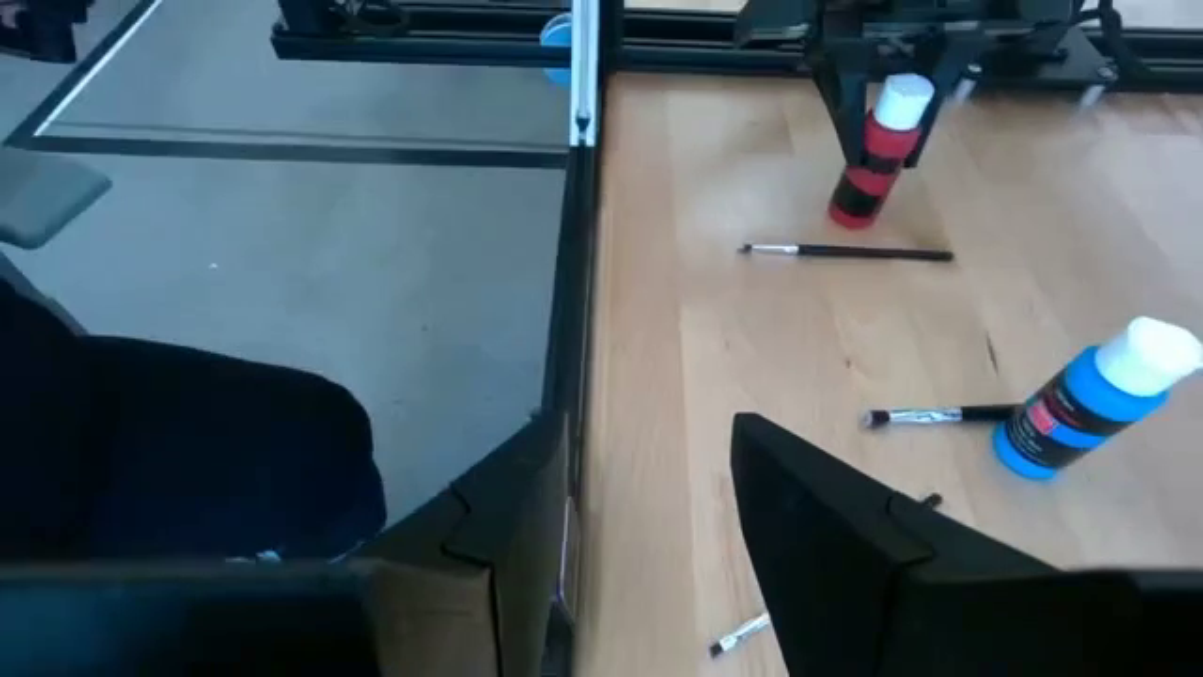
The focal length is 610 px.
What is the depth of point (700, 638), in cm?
26.6
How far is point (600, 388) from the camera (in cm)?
34.1
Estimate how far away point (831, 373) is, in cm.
34.9
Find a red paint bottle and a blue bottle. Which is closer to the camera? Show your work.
Red paint bottle: pixel (908, 91), depth ≈ 34.6 cm
Blue bottle: pixel (1113, 386), depth ≈ 25.4 cm
Compare the depths: 25.4 < 34.6
Answer: blue bottle
